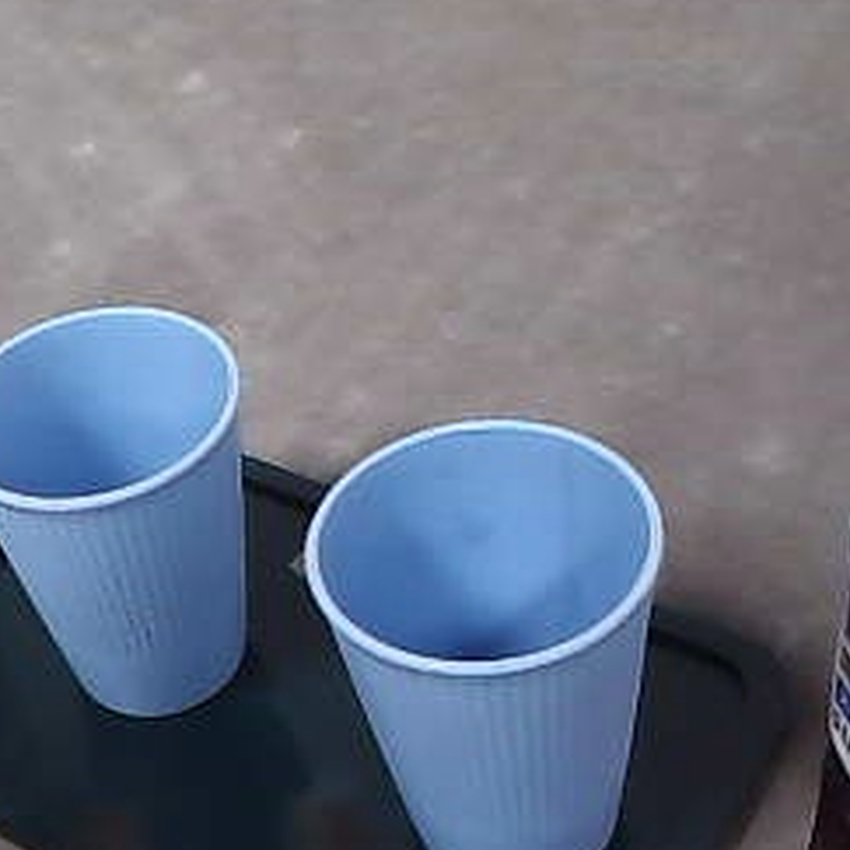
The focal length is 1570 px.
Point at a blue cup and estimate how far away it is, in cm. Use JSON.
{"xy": [480, 564], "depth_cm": 41.7}
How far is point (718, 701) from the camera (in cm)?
45.1
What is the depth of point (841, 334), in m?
0.557
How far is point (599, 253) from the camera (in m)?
0.612
